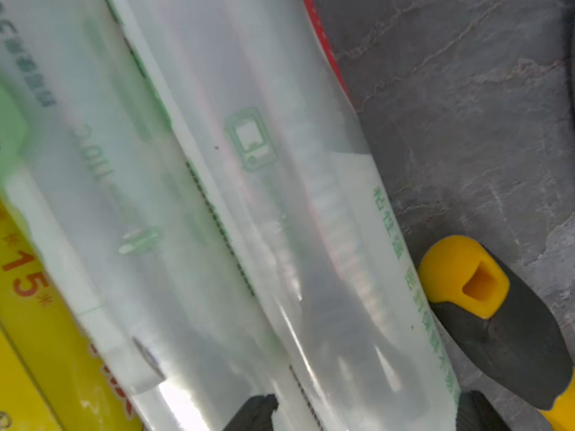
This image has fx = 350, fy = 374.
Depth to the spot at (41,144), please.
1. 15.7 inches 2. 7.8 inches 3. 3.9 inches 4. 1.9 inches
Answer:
3. 3.9 inches
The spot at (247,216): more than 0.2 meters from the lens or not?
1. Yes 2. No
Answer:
2. No
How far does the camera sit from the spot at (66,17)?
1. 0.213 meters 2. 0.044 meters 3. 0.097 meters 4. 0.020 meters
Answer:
3. 0.097 meters
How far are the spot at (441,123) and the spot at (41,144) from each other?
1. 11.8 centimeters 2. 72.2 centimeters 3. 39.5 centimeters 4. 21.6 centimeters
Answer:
1. 11.8 centimeters
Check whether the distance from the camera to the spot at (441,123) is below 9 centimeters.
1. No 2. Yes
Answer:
1. No
